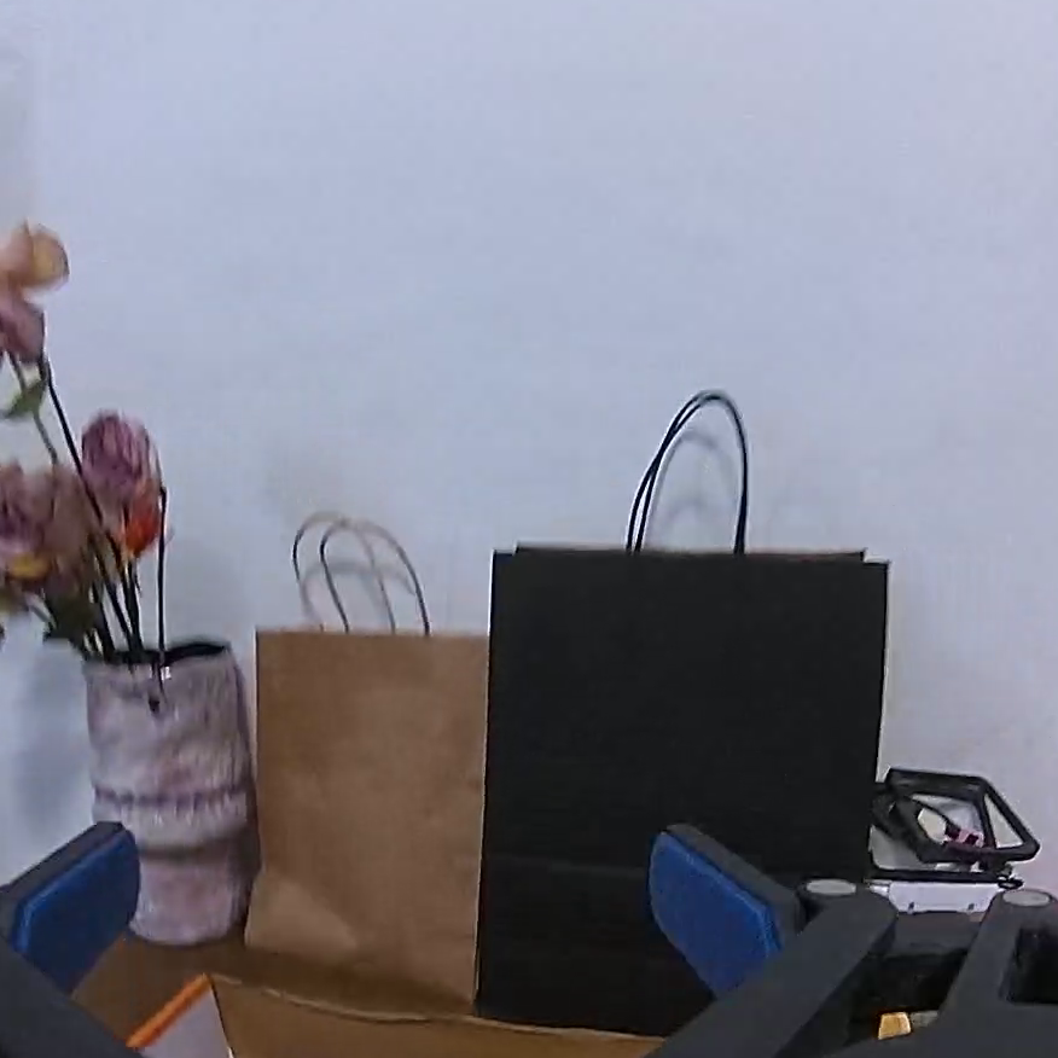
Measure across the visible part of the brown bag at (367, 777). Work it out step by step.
True size ≈ 35.0 cm
Endpoints: (361, 974), (376, 528)
Apparent size = √((376 − 361)² + (974 − 528)²) = 446 px
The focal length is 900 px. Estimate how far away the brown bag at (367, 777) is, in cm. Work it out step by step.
Depth = focal length × true size / apparent size = 900 × 35.0 / 446 = 70.6 cm
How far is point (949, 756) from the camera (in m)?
0.572
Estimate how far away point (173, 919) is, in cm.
70.6
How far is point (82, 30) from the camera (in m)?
0.755
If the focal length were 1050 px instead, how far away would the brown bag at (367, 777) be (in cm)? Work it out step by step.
Depth = focal length × true size / apparent size = 1050 × 35.0 / 446 = 82.4 cm
